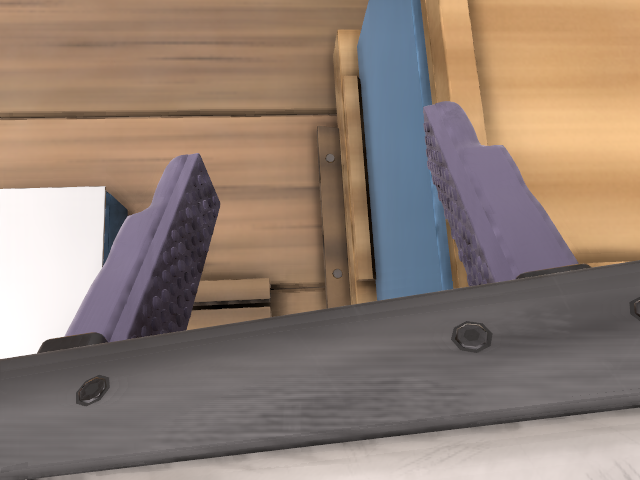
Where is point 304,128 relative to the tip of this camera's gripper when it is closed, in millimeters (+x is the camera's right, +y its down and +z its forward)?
(-10, -58, 214)

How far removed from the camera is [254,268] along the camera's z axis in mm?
338

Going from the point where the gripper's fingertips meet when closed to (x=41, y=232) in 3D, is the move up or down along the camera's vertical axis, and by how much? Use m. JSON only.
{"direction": "down", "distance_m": 0.021}

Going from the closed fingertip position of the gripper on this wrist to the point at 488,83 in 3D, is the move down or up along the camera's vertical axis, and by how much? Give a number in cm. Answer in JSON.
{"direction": "up", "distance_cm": 3.9}

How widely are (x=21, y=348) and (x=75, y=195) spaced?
3.59 inches

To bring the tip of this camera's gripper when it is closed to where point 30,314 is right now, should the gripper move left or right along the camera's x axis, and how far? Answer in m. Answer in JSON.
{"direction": "left", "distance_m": 0.161}

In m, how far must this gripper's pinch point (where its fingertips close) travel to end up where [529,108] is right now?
0.103

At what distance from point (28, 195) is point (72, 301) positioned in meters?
0.070

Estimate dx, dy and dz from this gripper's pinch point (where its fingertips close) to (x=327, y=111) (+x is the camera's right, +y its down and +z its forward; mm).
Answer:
(7, -73, 220)

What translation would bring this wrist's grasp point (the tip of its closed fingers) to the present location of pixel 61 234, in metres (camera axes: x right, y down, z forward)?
(-0.150, 0.022, 0.134)

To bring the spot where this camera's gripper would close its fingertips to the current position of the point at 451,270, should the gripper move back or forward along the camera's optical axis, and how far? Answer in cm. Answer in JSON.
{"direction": "forward", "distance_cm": 3.5}

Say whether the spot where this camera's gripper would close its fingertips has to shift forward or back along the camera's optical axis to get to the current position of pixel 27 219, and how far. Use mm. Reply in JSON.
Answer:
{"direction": "forward", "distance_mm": 135}

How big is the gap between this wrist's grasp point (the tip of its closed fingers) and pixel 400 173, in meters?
0.098

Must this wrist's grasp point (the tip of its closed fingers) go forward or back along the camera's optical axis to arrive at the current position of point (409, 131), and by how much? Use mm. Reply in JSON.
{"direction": "forward", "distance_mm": 71}

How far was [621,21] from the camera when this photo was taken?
0.211 m

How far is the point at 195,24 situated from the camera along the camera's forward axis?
1.233 feet

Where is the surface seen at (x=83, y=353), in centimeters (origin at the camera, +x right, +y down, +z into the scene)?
(-3.5, 1.7, 7.2)

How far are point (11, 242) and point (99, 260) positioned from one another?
5.1 cm

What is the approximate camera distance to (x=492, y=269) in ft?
0.280

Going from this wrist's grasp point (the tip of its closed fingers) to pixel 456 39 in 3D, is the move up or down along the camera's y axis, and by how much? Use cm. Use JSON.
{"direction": "up", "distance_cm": 5.1}
